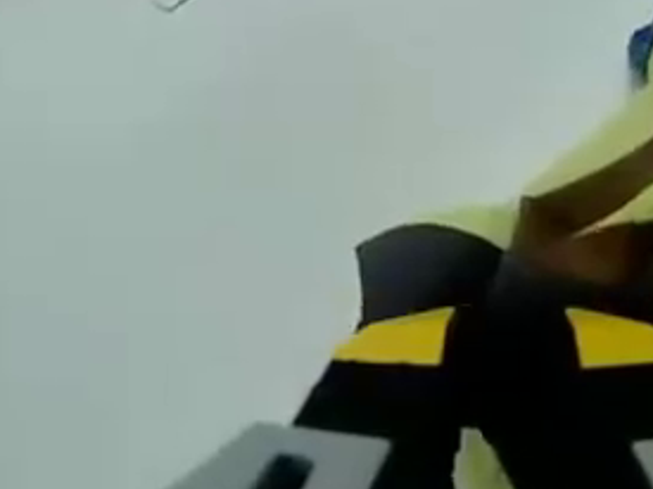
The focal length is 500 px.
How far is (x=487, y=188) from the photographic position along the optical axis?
0.209 meters

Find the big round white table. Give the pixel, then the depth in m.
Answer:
(198, 117), 0.299 m

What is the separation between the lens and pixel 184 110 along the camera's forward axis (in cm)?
30.8

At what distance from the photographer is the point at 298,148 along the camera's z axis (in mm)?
258

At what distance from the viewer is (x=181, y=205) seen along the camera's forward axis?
0.262m

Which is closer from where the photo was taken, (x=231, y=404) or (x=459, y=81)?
(x=231, y=404)

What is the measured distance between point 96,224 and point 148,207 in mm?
40

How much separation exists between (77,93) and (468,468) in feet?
1.253

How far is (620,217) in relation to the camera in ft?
0.446

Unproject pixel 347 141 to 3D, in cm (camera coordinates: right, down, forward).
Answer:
(1.1, -5.2, 25.0)

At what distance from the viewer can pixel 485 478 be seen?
13.4cm

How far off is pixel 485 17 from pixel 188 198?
207 millimetres

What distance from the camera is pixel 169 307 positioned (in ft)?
0.753

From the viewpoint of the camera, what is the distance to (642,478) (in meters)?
0.056

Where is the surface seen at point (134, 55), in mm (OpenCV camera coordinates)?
(-168, -136, 373)

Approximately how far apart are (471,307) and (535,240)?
1.15 inches

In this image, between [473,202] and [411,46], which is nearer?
[473,202]

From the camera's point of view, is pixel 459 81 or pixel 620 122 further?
pixel 459 81
